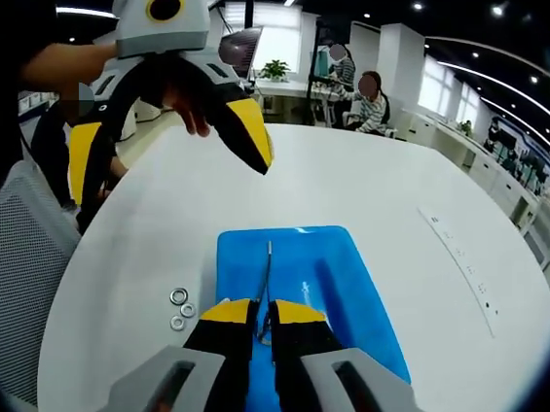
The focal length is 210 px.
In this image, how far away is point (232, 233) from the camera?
0.176 m

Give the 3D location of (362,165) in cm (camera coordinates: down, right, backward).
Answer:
(-9.6, 20.9, -45.4)

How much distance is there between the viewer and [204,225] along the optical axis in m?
0.252

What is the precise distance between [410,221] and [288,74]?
4103mm

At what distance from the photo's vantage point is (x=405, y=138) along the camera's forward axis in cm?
335.9

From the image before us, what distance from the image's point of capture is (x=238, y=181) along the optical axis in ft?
1.125

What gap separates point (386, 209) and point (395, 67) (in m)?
3.990

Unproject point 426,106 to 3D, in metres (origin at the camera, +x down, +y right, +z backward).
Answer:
(-2.298, 3.527, -3.359)

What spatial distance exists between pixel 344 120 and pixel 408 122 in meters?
2.125

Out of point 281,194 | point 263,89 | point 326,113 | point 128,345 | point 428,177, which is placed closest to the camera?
point 128,345

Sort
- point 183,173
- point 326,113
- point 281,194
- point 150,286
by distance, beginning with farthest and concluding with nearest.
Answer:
1. point 326,113
2. point 183,173
3. point 281,194
4. point 150,286

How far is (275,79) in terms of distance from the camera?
259.7 centimetres

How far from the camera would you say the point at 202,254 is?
21.7cm

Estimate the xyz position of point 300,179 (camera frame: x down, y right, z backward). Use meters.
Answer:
(-0.048, 0.046, -0.368)

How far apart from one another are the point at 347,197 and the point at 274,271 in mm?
198

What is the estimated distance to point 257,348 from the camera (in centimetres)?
14.0

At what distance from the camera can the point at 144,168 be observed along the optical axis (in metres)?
0.359

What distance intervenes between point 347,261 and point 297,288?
0.056 m

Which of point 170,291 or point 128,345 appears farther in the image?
point 170,291

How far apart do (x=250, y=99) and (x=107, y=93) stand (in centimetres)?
10.0

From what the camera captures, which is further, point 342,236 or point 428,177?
point 428,177

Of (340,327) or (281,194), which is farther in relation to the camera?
(281,194)

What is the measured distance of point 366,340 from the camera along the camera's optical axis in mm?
130
